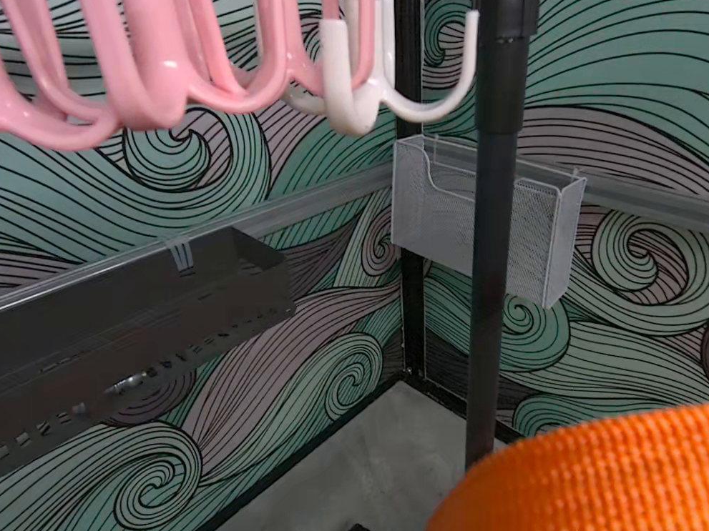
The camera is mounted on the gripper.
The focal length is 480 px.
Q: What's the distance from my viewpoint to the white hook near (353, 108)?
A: roughly 16.2 cm
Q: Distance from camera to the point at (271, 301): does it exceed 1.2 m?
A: no
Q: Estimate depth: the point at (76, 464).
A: roughly 59.9 cm
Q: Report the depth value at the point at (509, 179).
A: roughly 27.2 cm
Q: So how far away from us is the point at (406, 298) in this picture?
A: roughly 91.5 cm
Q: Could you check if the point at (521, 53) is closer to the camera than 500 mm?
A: yes
